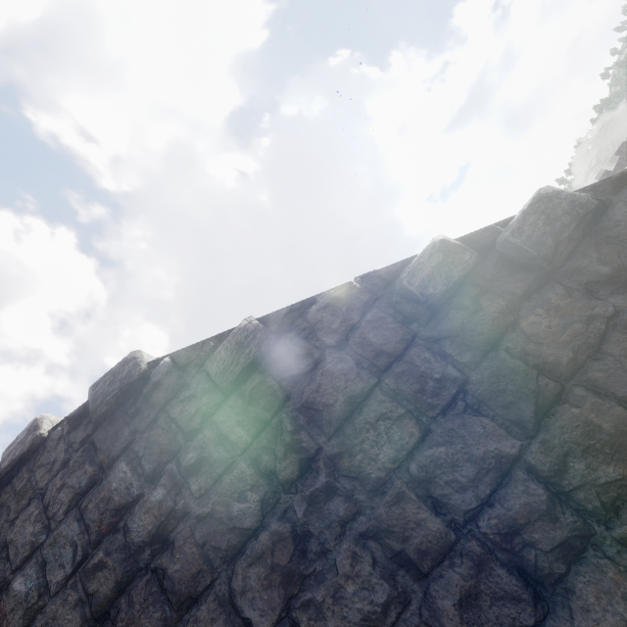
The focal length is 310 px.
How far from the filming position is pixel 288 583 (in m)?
2.04

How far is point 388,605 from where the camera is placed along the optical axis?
1826 mm

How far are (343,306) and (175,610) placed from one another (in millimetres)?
2561

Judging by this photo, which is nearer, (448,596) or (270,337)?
(448,596)

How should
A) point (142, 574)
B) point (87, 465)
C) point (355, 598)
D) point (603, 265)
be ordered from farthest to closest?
point (87, 465)
point (142, 574)
point (603, 265)
point (355, 598)

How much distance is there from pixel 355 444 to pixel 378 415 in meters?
0.27

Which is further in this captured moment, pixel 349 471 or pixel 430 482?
pixel 349 471

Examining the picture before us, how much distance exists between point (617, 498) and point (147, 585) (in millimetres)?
3141

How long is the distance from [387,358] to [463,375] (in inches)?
21.7

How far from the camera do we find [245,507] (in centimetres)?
234

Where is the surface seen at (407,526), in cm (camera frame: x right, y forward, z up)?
(59, 196, -133)

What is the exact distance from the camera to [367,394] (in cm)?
240

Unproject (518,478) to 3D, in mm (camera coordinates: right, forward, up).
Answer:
(1231, 1881, -990)

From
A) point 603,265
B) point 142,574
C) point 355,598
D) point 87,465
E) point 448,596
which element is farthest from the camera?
point 87,465

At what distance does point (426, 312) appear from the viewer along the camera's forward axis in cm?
254

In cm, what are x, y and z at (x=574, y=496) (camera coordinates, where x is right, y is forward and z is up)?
(147, 176, -103)

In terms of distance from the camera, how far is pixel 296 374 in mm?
2680

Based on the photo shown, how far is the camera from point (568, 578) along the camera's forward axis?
163cm

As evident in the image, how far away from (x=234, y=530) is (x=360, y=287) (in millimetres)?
2153

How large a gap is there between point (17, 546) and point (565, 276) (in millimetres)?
5254

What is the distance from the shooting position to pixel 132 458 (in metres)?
2.88

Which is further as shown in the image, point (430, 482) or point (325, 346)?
point (325, 346)

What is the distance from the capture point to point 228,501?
240cm
